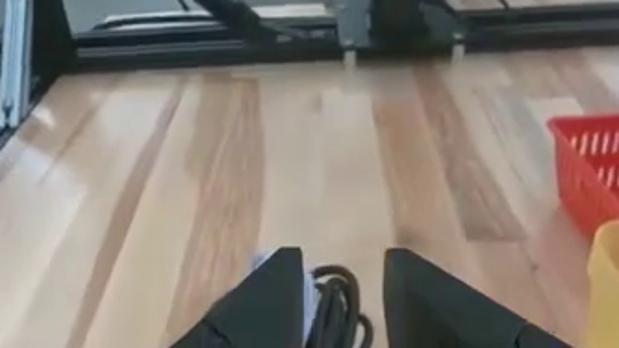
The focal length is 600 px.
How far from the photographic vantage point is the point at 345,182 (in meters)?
0.443

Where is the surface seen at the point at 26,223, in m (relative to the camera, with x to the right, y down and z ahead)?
(-0.200, 0.035, 0.418)

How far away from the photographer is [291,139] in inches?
19.46

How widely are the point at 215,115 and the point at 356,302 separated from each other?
30.2 centimetres

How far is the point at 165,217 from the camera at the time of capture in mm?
417

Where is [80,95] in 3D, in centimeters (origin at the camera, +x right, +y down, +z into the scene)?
(-22.7, -7.8, 58.4)

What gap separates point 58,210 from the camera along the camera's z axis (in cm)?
42.9

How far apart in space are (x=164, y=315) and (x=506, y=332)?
0.295 metres

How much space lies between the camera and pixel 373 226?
1.310 feet

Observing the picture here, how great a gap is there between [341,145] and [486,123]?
4.82 inches

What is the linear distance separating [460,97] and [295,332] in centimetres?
48.4

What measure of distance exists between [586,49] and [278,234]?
40.2 centimetres

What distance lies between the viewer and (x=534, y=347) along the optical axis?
0.070 meters

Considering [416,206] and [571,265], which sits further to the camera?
[416,206]

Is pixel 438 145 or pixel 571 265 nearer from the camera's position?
pixel 571 265

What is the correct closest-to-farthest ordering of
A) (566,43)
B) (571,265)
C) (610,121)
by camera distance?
(571,265) → (610,121) → (566,43)

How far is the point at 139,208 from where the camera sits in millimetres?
426

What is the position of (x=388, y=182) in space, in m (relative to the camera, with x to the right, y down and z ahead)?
(0.057, 0.006, 0.440)

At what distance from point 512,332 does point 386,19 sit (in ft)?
1.849

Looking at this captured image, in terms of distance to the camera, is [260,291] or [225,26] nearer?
[260,291]

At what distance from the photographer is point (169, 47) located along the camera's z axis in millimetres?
632

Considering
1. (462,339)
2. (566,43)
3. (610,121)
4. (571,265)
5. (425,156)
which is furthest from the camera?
(566,43)

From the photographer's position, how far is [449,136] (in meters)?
0.487
